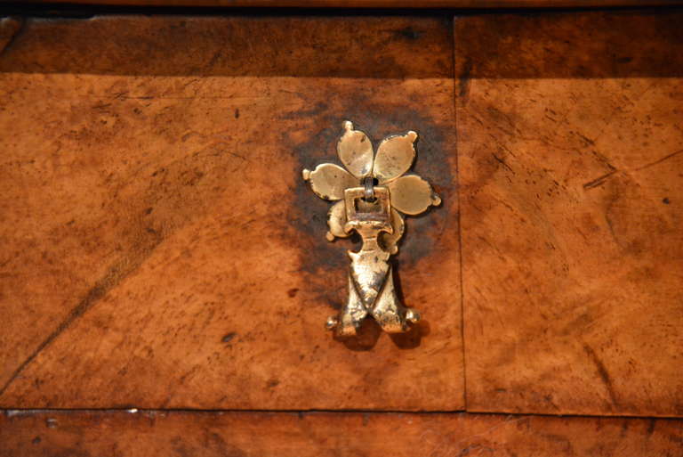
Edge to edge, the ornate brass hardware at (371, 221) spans 0.034 meters.
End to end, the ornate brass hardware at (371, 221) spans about 0.060 meters.
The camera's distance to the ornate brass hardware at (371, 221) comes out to 0.291 meters.
